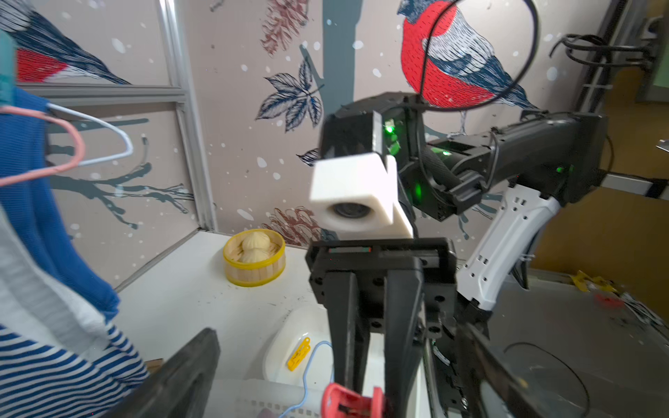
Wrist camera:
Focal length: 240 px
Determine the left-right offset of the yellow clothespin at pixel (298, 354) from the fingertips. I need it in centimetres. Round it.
6cm to the left.
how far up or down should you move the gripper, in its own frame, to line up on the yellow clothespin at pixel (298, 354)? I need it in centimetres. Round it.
It's 35cm down in the gripper's frame.
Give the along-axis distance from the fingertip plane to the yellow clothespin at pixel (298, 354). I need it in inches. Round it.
8in along the approach axis.
